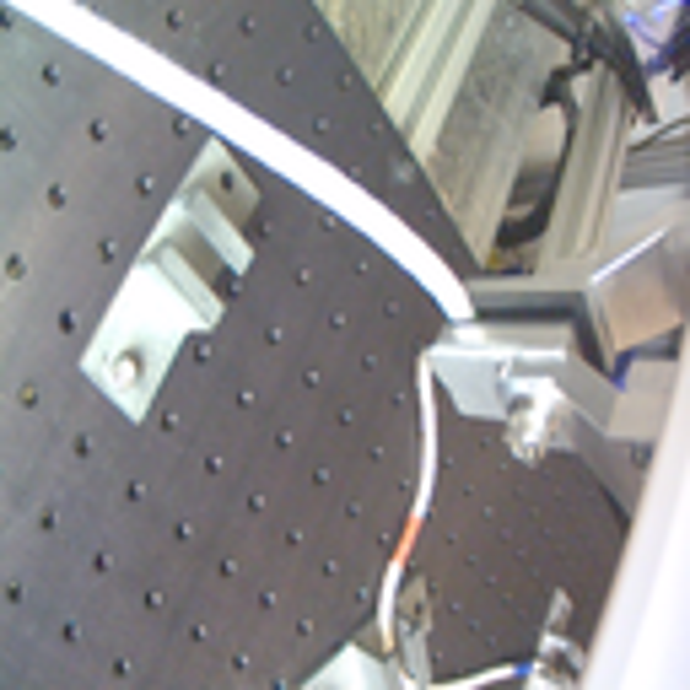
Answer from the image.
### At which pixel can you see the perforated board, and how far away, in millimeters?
(169, 514), 220 mm

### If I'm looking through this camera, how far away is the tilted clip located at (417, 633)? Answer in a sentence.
The depth is 275 mm.

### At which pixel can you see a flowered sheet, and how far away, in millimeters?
This photo doesn't show any flowered sheet.

